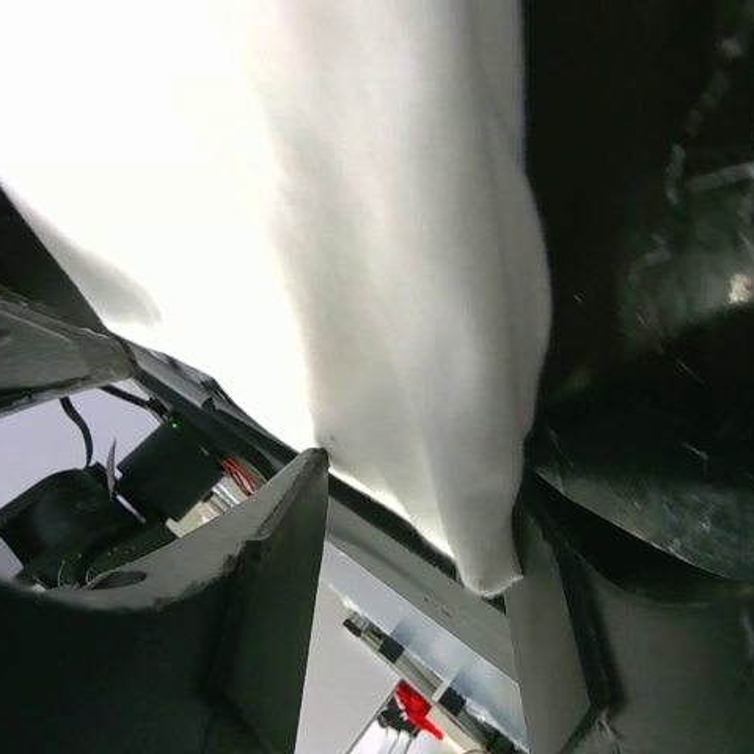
How far away from the viewer does the white cloth at [278, 189] sit (centimetres)? Roughly is fine.

10cm

Lateral offset direction of the white cloth at [278, 189] relative to the TCP: left or right?

Left

